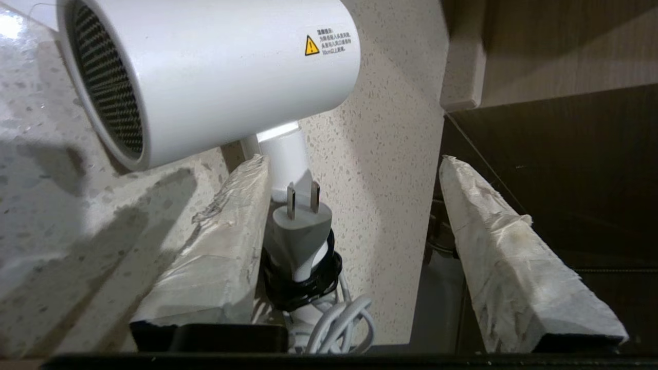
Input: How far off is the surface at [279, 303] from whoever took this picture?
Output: 0.181 m.
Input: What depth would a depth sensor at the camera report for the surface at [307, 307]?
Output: 0.182 m.
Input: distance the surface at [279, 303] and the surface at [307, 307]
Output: 0.015 m.
